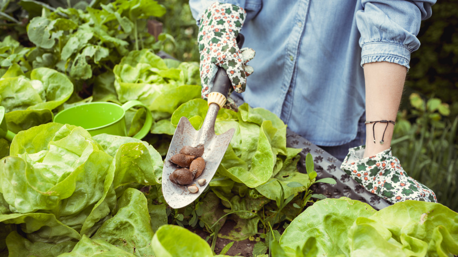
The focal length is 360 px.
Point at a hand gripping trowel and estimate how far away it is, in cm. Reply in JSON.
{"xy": [198, 138], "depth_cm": 61.1}
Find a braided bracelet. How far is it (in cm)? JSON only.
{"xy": [384, 131], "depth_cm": 58.5}
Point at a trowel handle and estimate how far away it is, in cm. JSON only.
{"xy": [222, 82], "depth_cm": 63.6}
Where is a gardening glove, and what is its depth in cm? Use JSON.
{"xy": [384, 177], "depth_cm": 57.0}
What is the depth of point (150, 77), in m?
0.85
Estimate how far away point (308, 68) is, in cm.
78.3
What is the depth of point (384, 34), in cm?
58.5
